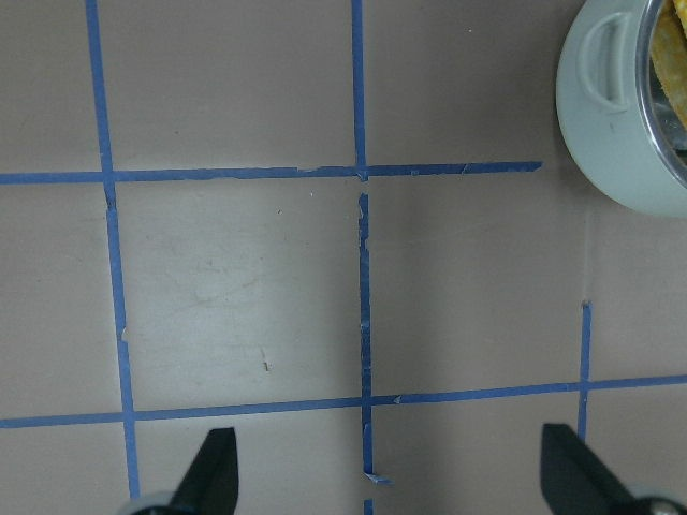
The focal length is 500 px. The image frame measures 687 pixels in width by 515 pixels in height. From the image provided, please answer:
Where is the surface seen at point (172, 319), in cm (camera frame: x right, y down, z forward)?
(-17.8, 6.3, 50.1)

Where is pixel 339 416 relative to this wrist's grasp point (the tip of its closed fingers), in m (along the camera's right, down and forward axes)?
(-0.021, 0.113, 0.369)

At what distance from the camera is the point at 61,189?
0.474m

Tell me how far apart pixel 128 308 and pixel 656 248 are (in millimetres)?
551

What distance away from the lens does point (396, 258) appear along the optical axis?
50.8cm

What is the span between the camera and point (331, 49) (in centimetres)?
47.3

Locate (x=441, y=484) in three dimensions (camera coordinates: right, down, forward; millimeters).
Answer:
(103, 253, 549)

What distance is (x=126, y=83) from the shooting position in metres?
0.465

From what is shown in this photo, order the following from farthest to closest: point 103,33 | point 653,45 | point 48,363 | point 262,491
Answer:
point 262,491 > point 48,363 > point 103,33 > point 653,45

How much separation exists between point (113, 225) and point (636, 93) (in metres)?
0.473

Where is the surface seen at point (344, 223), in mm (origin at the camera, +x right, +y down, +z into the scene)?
(-4, -33, 498)

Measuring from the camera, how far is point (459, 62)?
483mm

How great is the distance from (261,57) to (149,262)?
8.91 inches

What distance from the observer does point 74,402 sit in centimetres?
50.7

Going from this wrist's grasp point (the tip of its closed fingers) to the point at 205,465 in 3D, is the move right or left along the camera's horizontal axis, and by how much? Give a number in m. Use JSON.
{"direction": "left", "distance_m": 0.047}

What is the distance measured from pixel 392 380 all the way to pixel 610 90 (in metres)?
0.338

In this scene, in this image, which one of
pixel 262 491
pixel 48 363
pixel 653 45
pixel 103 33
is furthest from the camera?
pixel 262 491

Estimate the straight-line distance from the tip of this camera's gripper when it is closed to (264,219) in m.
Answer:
0.358

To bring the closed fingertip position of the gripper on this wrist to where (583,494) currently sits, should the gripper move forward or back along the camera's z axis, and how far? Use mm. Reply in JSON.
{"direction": "back", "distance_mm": 42}

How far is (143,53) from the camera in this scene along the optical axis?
0.462 metres

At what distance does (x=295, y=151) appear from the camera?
1.589ft

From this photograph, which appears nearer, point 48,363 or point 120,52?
point 120,52

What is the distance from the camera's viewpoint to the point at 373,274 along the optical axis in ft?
1.667

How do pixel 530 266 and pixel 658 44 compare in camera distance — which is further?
pixel 530 266

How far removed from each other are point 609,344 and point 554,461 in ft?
1.522

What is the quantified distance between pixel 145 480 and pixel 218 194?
0.313 m

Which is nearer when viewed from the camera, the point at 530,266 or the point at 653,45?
the point at 653,45
